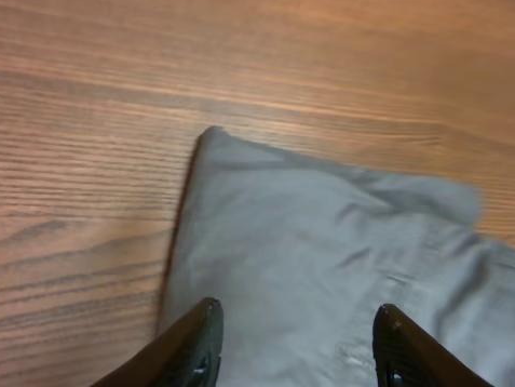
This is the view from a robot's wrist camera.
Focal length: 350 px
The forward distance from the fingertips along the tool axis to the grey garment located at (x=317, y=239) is 15.8 cm.
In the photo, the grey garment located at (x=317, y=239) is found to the right of the gripper.
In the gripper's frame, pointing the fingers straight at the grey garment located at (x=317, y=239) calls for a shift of 1.3 cm to the right and 8.0 cm down.
